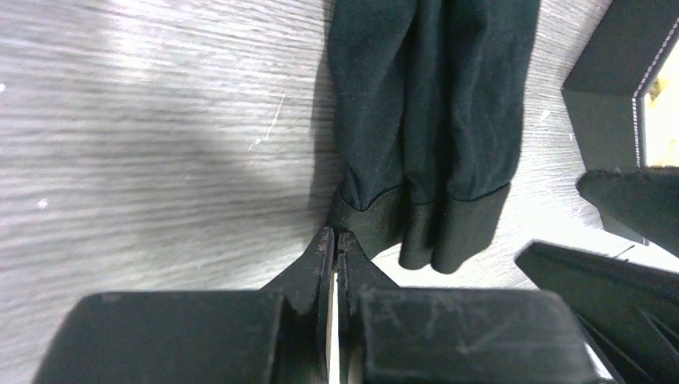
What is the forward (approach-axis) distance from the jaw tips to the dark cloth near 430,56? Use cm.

Still 4.8 cm.

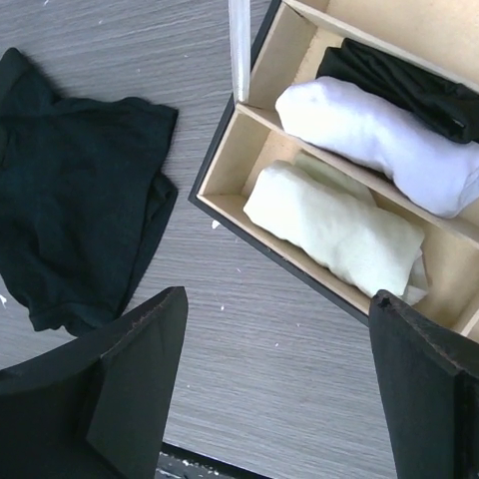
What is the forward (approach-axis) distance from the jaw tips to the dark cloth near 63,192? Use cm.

Still 18.3 cm.

